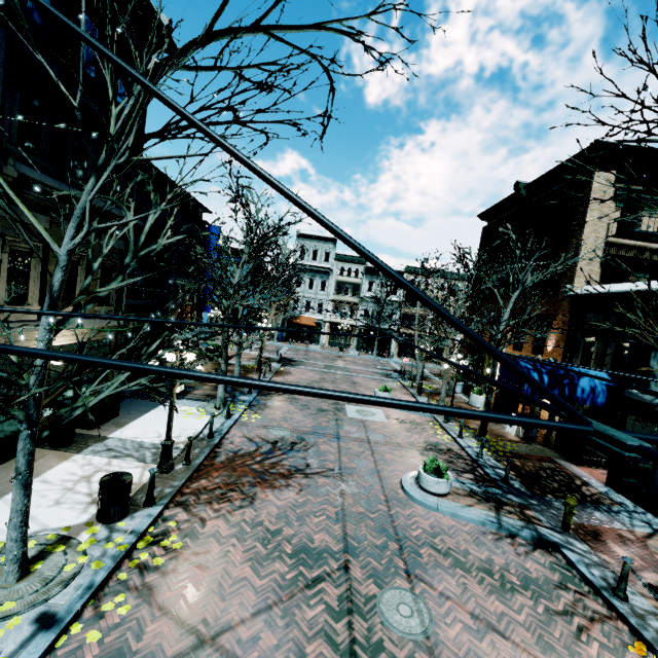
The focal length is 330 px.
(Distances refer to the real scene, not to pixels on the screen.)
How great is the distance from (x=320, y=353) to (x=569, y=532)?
29.6 metres

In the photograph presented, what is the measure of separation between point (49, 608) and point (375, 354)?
35.5m

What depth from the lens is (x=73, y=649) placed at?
471 centimetres

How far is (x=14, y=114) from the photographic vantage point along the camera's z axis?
7.61m

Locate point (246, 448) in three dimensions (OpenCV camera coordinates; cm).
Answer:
(-292, 422, 1159)

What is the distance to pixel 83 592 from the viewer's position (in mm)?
5391

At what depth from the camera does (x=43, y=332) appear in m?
5.17

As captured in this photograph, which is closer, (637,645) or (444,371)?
(637,645)

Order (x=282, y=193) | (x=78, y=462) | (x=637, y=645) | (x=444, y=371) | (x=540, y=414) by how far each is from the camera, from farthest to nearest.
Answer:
(x=444, y=371), (x=540, y=414), (x=78, y=462), (x=637, y=645), (x=282, y=193)

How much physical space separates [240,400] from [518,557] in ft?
40.9

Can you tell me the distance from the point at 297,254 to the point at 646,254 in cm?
3397

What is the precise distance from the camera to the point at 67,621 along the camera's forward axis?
4.92 m

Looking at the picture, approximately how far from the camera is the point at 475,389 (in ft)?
72.7

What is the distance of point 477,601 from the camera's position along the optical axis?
6.50 m

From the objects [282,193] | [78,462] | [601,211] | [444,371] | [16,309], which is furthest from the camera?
[444,371]

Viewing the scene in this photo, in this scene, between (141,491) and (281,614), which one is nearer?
(281,614)

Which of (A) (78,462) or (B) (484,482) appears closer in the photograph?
(A) (78,462)

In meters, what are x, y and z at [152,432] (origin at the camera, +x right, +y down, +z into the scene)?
(-6.17, 3.62, 11.52)

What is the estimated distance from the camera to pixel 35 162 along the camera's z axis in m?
8.23

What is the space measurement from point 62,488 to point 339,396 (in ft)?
33.2

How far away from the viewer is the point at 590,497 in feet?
37.3

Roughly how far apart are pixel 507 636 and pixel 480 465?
734 centimetres

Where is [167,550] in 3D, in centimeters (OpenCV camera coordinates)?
(-329, 450, 668)
